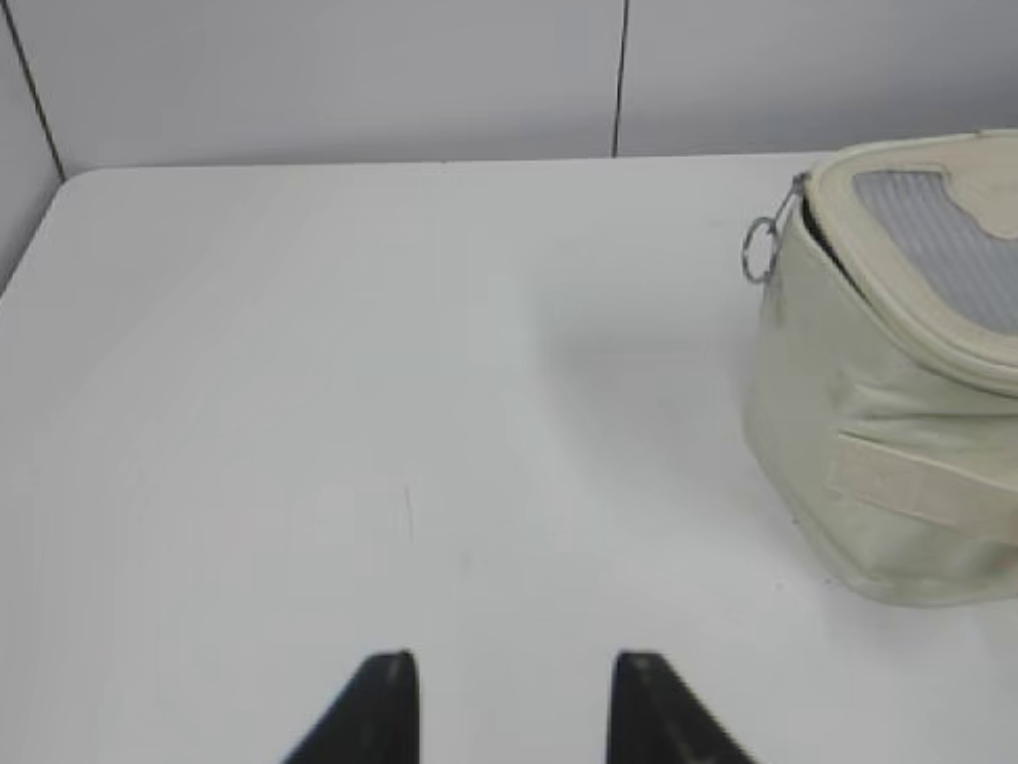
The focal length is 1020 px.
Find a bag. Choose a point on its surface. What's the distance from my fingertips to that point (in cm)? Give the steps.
Where the fingertips would meet: pixel (511, 745), depth ≈ 12.0 cm
Bag: pixel (954, 391), depth ≈ 37.5 cm
Forward = object depth - fingertip depth = 37.5 - 12.0 = 25.5 cm
Right of the fingertips ≈ 16.6 cm
Down from the fingertips ≈ -5.4 cm
Straight-line distance = √(forward² + right² + down²) = √(25.5² + 16.6² + (-5.4)²) = 30.9 cm
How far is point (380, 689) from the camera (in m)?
0.105
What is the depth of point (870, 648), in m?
0.430
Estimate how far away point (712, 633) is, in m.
0.436
